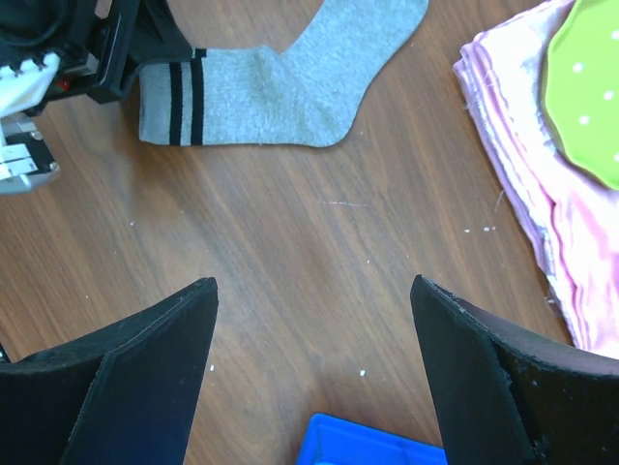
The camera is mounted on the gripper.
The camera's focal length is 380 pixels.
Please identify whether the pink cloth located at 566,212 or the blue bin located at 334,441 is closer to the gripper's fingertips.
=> The blue bin.
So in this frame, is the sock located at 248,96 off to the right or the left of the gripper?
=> Left.
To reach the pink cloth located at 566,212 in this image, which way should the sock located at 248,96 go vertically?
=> Down.
